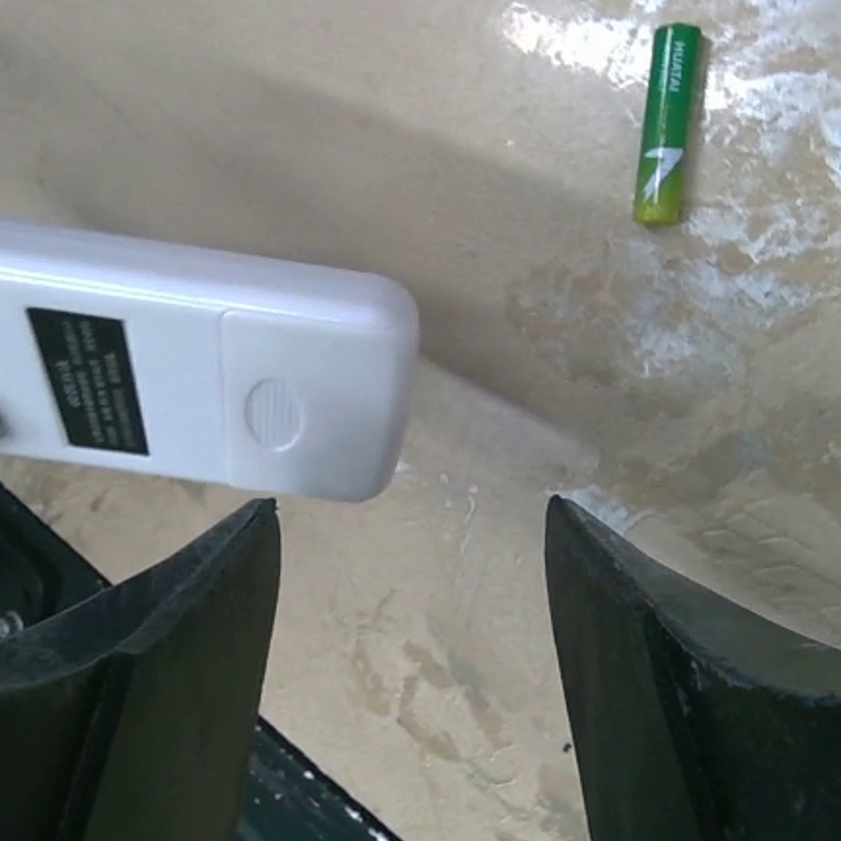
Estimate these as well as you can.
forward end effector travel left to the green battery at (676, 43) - 0.091 meters
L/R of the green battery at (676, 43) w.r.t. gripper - right
